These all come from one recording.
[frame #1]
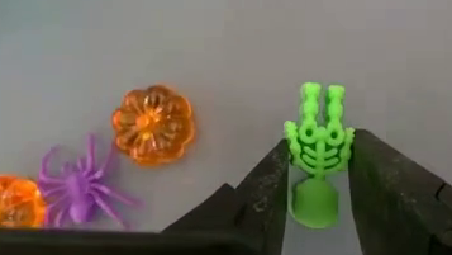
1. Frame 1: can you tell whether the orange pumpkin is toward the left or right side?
left
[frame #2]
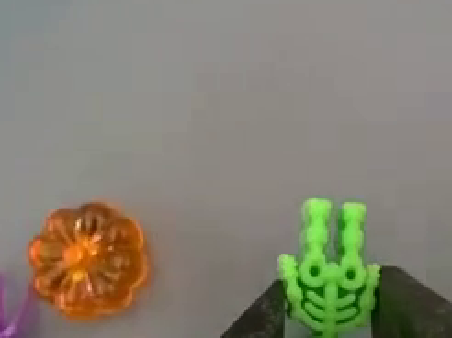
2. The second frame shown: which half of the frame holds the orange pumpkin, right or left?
left
